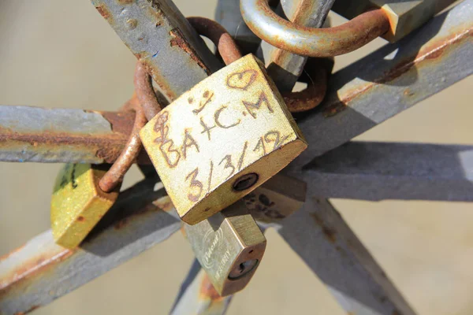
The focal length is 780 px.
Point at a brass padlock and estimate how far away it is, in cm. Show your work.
Position in the image: (222, 139)
Endpoints: (167, 191), (274, 87)
Size in pixels = √((274 - 167)² + (191 - 87)²) = 149 px
Actual size ≈ 4.4 cm
Depth = focal length · actual size / size in pixels = 780 · 4.4 / 149 = 23.0 cm
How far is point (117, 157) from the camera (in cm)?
26.2
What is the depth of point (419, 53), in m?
0.25
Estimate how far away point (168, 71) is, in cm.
24.5
